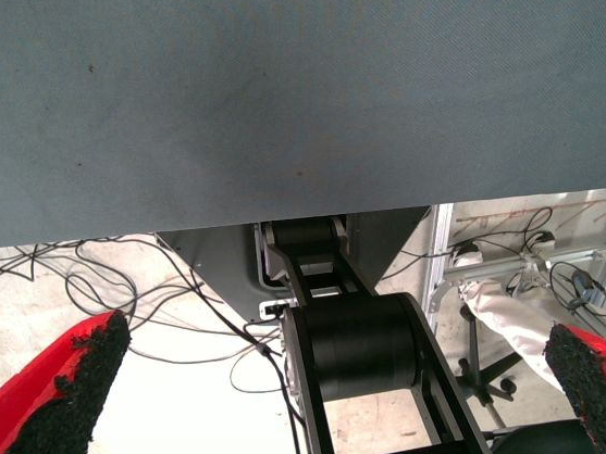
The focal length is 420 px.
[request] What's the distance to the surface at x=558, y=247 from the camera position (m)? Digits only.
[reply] 1.500
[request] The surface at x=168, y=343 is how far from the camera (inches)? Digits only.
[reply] 55.3
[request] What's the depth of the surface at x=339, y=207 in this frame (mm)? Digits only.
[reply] 228
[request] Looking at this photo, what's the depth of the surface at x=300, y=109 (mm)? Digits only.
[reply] 197
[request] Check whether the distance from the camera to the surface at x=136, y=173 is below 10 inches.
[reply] Yes.
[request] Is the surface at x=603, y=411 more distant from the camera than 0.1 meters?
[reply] No.
